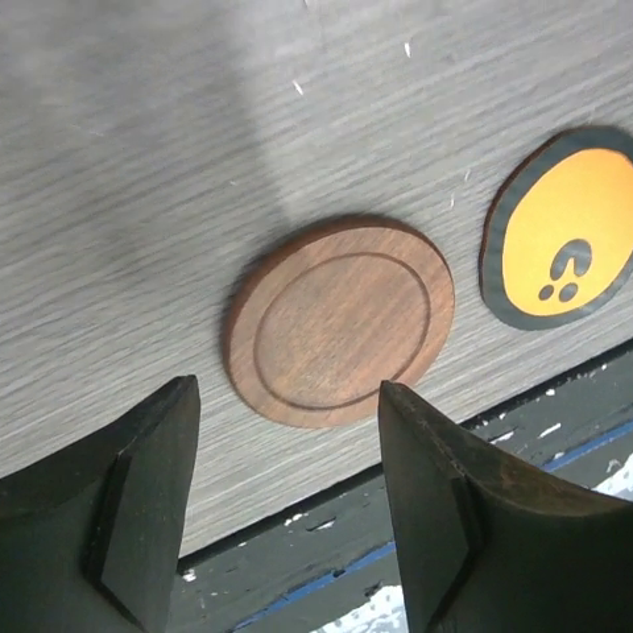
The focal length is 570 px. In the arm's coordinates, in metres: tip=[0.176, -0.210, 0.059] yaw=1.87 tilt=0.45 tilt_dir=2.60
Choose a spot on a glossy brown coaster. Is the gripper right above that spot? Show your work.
Glossy brown coaster: at (344, 302)
Where the gripper would land: (236, 297)
Offset right in the picture ≈ 0.038 m
Offset up in the picture ≈ -0.008 m
Picture right, in the arm's axes = (cos(yaw), sin(yaw)) = (cos(1.87), sin(1.87)) = (-0.295, 0.956)
Picture up, in the arm's axes = (-sin(yaw), cos(yaw)) = (-0.956, -0.295)
Move = offset right × picture right + offset up × picture up = 0.038 × (-0.295, 0.956) + (-0.008) × (-0.956, -0.295) = (-0.004, 0.039) m
Target = tip + move = (0.176, -0.210) + (-0.004, 0.039) = (0.172, -0.171) m
Distance to move = √((-0.004)² + 0.039²) = 0.039 m
Lined up (within 0.02 m)? 0.039 ≥ 0.02, so no
